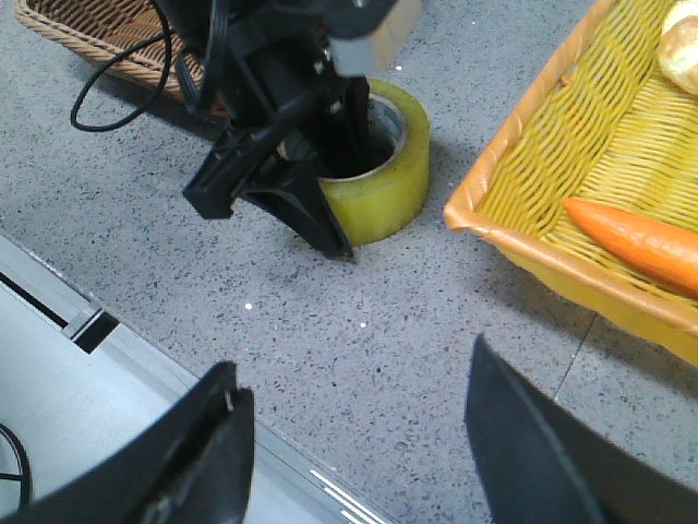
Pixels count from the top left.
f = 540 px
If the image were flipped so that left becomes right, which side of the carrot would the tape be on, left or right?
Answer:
Right
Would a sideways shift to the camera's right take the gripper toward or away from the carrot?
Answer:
Toward
